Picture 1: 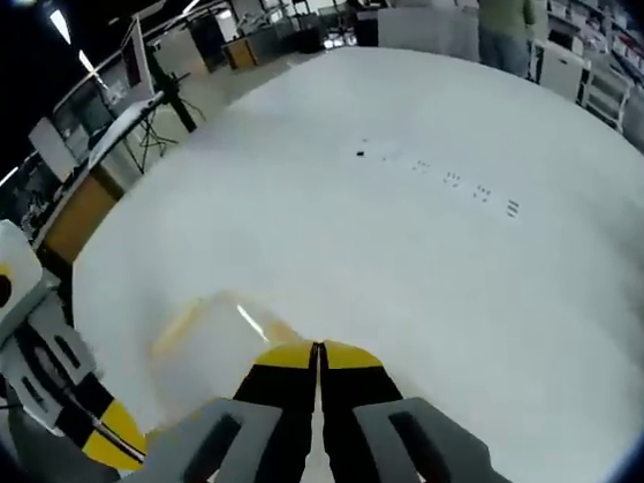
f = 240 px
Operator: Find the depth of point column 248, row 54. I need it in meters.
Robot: 3.774 meters
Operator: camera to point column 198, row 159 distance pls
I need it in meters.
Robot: 0.439 meters
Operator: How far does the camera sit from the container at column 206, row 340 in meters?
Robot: 0.217 meters
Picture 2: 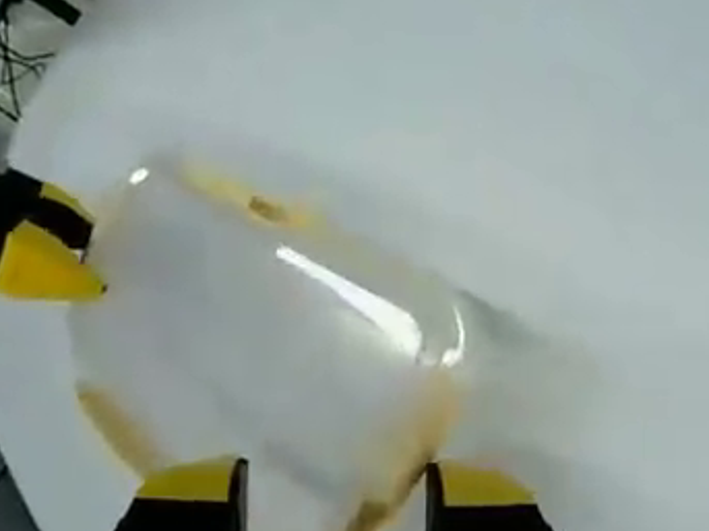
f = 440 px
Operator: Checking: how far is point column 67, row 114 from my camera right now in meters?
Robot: 0.411 meters
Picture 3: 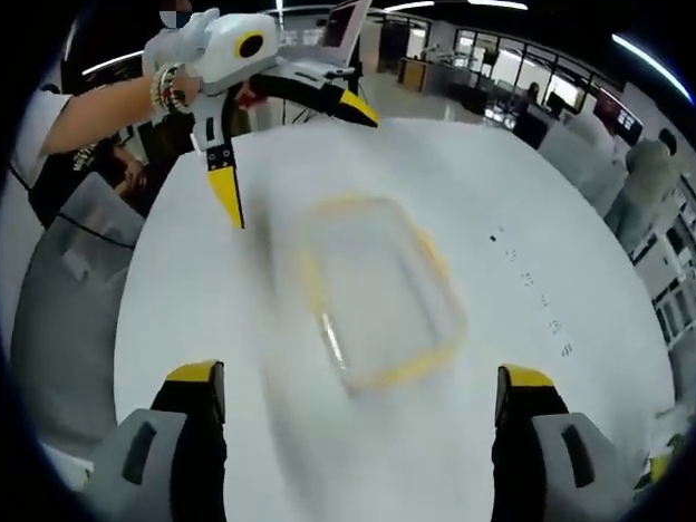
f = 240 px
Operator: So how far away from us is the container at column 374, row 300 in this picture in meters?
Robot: 0.255 meters
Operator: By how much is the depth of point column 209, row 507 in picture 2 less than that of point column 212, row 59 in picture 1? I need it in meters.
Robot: 4.150 meters
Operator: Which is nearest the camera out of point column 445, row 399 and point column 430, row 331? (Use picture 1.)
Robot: point column 445, row 399
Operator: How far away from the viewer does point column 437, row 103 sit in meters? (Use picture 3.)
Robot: 3.556 meters
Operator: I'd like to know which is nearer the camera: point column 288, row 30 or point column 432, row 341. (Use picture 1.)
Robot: point column 432, row 341
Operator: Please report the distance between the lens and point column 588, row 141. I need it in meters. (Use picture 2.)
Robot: 0.174 meters
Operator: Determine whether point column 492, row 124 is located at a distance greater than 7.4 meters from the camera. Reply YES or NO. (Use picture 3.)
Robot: NO
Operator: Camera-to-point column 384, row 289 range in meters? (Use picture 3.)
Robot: 0.264 meters
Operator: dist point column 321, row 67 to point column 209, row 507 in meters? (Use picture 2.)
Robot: 0.244 meters
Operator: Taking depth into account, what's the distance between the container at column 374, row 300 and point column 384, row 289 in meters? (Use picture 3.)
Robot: 0.019 meters
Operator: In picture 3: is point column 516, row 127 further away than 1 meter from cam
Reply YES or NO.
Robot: YES
